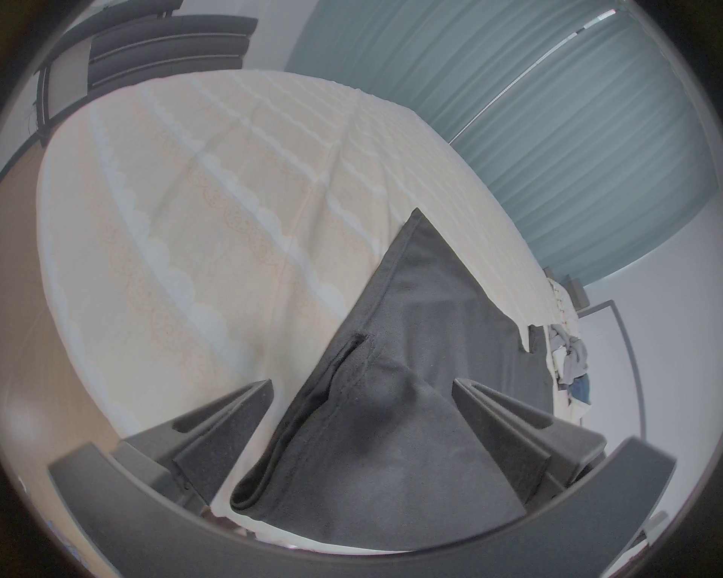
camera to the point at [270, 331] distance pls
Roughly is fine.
11 centimeters.

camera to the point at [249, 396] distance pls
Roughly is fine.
7 centimeters.

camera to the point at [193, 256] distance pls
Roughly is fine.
10 centimeters.

